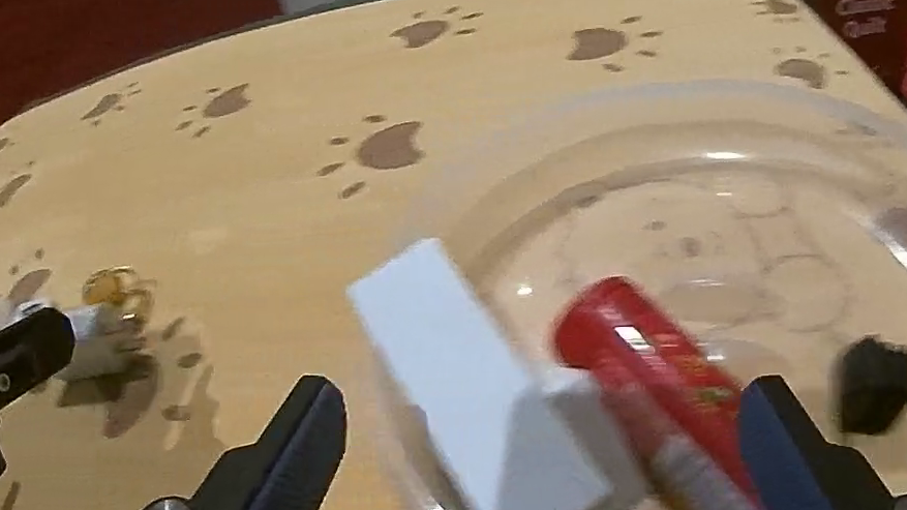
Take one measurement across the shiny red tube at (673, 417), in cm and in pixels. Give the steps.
Physical span ≈ 3.3 cm
Opposite edges: (633, 450), (728, 375)
Apparent span = √((728 - 633)² + (450 - 375)²) = 121 px
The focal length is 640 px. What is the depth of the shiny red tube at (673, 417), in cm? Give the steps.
Depth = focal length · physical span / apparent span = 640 · 3.3 / 121 = 17.5 cm
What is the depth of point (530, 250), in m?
0.257
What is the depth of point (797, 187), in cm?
26.2
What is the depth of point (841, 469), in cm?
8.1
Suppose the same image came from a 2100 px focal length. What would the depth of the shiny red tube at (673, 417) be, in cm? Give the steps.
Depth = focal length · physical span / apparent span = 2100 · 3.3 / 121 = 57.3 cm
